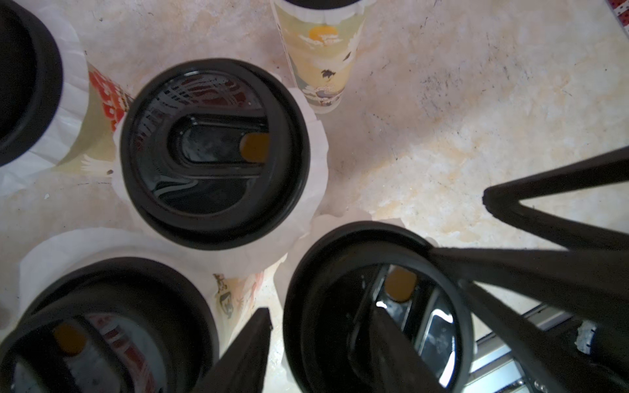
Distance from camera: which is greater, the spot at pixel 138,14 or the spot at pixel 245,81?
The spot at pixel 138,14.
Distance from camera: which is greater, the black lid at pixel 214,157 or the spot at pixel 125,22?
The spot at pixel 125,22.
Distance from camera: which is greater, the spot at pixel 78,64 or the spot at pixel 272,133?
The spot at pixel 78,64.
